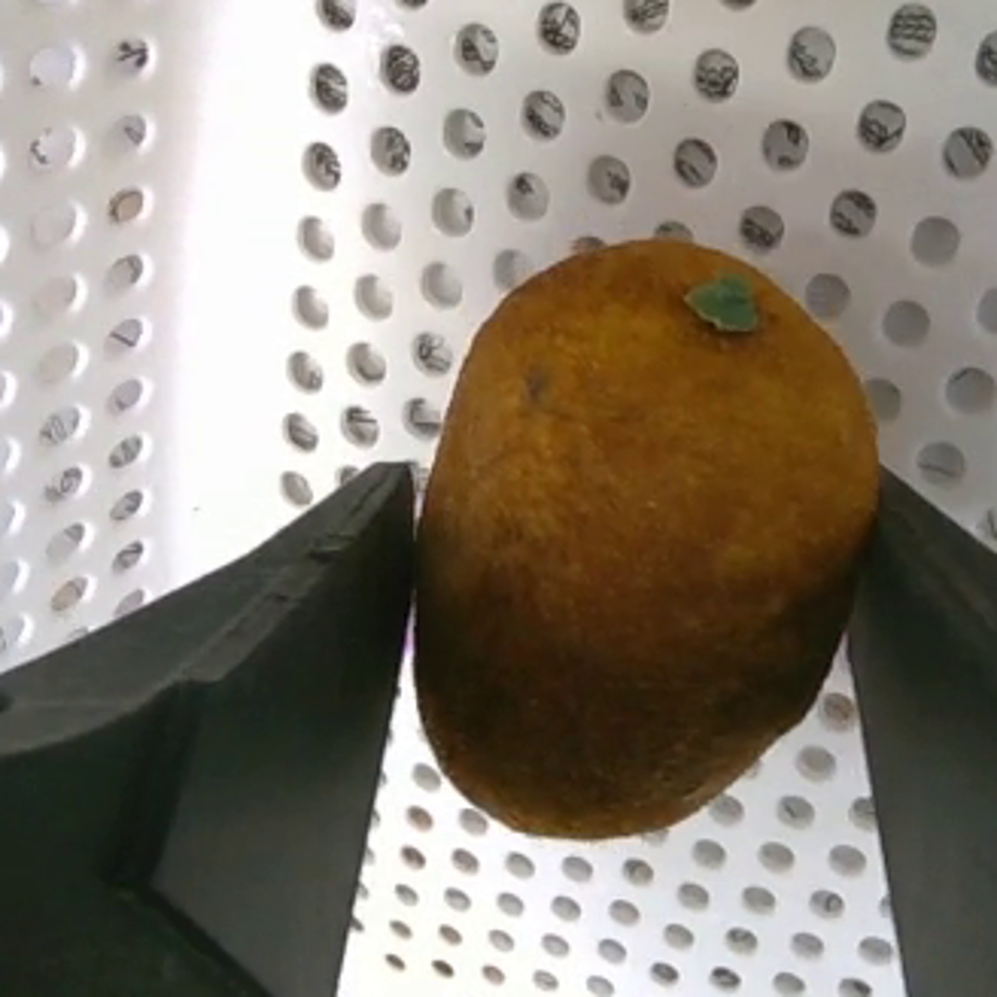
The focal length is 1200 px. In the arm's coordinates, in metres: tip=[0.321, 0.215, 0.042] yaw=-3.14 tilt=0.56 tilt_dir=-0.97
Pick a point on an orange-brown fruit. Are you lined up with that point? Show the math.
Orange-brown fruit: pixel (652, 496)
Going straight down, the gripper lands at: (625, 489)
Offset right in the image ≈ 0.014 m
Offset up in the image ≈ 0.019 m
Image right, in the arm's axes = (cos(yaw), sin(yaw)) = (cos(-3.14), sin(-3.14)) = (-1.000, -0.002)
Image up, in the arm's axes = (-sin(yaw), cos(yaw)) = (0.002, -1.000)
Move = offset right × image right + offset up × image up = 0.014 × (-1.000, -0.002) + 0.019 × (0.002, -1.000) = (-0.014, -0.019) m
New position = tip + move = (0.321, 0.215) + (-0.014, -0.019) = (0.307, 0.196) m
Length of the move = √((-0.014)² + (-0.019)²) = 0.024 m
Lined up (within 0.02 m)? 0.024 ≥ 0.02, so no
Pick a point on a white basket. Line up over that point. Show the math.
White basket: pixel (138, 101)
Going straight down, the gripper lands at: (625, 489)
Offset right in the image ≈ -0.073 m
Offset up in the image ≈ 0.041 m
Image right, in the arm's axes = (cos(yaw), sin(yaw)) = (cos(-3.14), sin(-3.14)) = (-1.000, -0.002)
Image up, in the arm's axes = (-sin(yaw), cos(yaw)) = (0.002, -1.000)
Move = offset right × image right + offset up × image up = -0.073 × (-1.000, -0.002) + 0.041 × (0.002, -1.000) = (0.073, -0.041) m
New position = tip + move = (0.321, 0.215) + (0.073, -0.041) = (0.394, 0.174) m
Length of the move = √(0.073² + (-0.041)²) = 0.084 m
Lined up before moving (within 0.02 m)? 0.084 ≥ 0.02, so no
